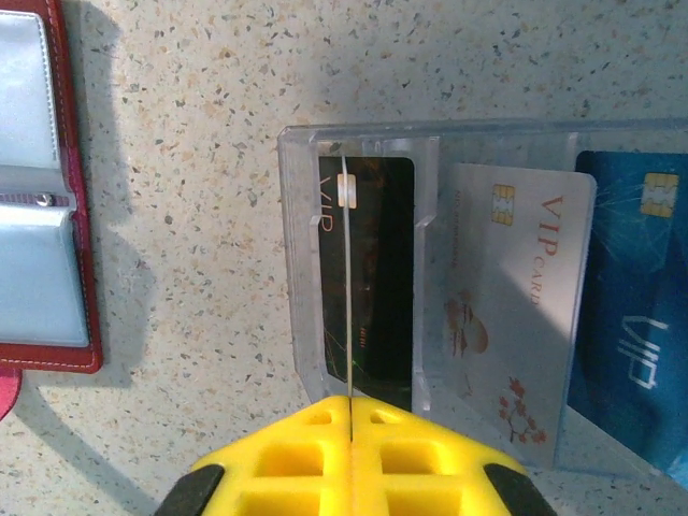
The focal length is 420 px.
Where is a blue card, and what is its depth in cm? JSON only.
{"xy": [634, 312], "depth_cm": 11.8}
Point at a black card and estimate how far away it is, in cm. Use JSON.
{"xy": [376, 280], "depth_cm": 13.6}
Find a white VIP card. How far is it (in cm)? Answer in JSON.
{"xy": [511, 312], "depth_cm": 12.7}
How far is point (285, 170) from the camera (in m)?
0.161
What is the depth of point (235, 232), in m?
0.173
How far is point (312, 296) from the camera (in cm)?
17.8
